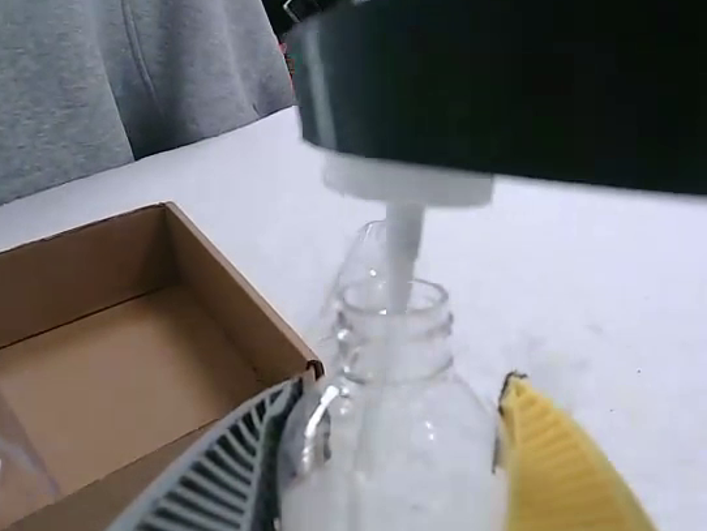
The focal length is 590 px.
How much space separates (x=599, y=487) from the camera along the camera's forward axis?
0.089 meters

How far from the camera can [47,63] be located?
1.347 feet

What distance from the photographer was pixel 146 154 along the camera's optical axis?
19.76 inches

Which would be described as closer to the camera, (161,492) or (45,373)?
(161,492)

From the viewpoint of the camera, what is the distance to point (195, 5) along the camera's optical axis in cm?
47.6

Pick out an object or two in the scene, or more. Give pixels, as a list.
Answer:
- clear plastic bottle [384,499]

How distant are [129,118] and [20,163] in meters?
0.092

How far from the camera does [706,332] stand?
288 mm

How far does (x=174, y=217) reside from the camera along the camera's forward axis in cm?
30.4

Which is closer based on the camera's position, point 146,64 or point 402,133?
point 402,133

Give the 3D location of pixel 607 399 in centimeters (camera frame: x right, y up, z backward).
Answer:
(11.2, -5.9, -25.6)

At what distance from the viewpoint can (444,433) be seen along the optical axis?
0.103 meters

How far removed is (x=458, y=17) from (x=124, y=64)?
467mm

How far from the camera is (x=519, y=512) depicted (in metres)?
0.086

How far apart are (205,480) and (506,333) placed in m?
0.227

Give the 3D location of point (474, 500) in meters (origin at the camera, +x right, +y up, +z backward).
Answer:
(0.021, -0.041, -0.100)

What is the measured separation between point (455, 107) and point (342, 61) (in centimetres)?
1.7

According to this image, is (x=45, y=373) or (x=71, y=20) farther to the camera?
(x=71, y=20)
